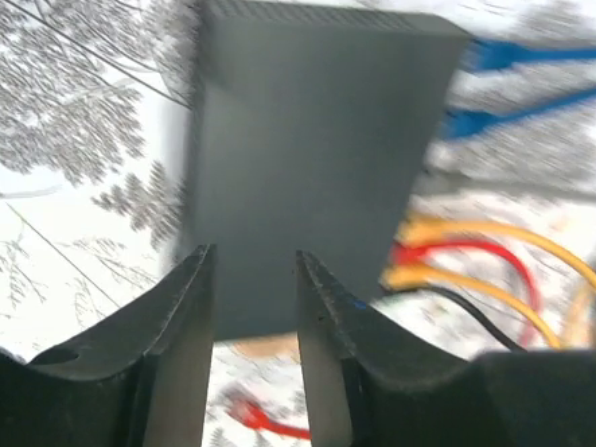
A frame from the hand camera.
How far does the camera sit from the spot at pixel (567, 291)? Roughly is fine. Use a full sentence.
The camera is separated from the spot at pixel (567, 291) by 39 centimetres.
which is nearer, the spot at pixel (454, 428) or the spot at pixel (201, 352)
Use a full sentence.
Between the spot at pixel (454, 428) and the spot at pixel (201, 352), the one that comes first in depth is the spot at pixel (454, 428).
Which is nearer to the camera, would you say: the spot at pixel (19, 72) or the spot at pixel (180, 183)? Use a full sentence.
Of the spot at pixel (19, 72) and the spot at pixel (180, 183), the shallower in depth is the spot at pixel (19, 72).
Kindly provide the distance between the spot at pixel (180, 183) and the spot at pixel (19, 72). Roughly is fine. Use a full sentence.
In the real scene, the spot at pixel (180, 183) and the spot at pixel (19, 72) are separated by 8 centimetres, point to point.
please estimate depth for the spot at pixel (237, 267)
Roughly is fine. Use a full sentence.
The spot at pixel (237, 267) is at a depth of 23 centimetres.
